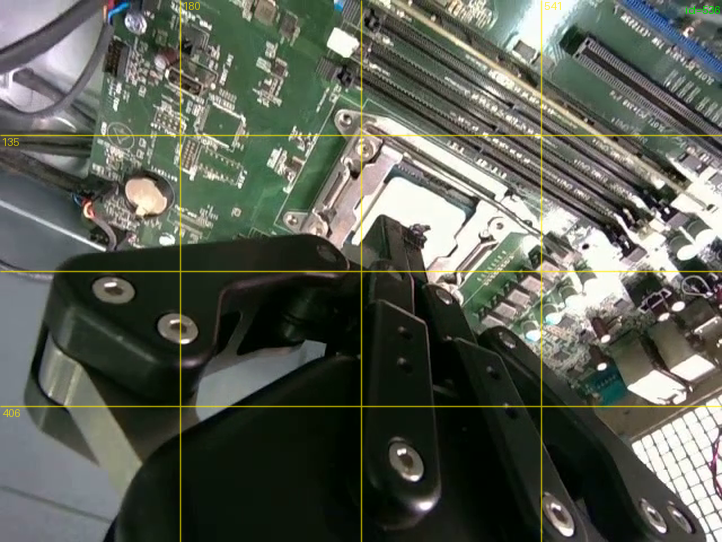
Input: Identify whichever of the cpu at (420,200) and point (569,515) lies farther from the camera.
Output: cpu at (420,200)
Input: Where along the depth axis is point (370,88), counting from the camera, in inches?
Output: 6.8
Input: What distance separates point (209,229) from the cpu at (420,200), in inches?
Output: 4.2
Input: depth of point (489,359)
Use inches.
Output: 3.9
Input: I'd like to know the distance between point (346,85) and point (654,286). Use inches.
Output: 6.7
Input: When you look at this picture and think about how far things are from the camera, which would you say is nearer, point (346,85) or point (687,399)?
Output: point (346,85)
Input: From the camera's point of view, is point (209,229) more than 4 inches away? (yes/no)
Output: yes
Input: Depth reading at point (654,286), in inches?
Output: 8.3
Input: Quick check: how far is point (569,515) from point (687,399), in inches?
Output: 8.0
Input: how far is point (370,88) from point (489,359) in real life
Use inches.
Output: 4.6
